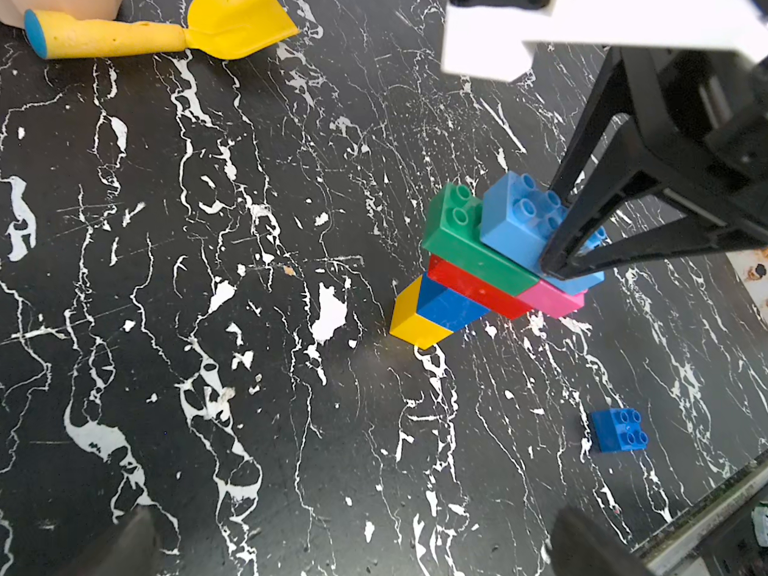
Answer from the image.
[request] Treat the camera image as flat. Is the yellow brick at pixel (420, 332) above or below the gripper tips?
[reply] Above
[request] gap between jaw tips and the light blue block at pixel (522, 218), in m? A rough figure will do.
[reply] 0.15 m
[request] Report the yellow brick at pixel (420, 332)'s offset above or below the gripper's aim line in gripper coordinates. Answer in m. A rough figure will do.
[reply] Down: 0.06 m
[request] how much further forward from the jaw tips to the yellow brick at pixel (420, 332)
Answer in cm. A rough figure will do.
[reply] 19 cm
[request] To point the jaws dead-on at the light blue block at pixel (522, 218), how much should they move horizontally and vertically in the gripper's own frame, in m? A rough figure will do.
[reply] Right: 0.08 m; up: 0.03 m
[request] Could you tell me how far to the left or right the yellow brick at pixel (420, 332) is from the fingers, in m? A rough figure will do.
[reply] Right: 0.05 m
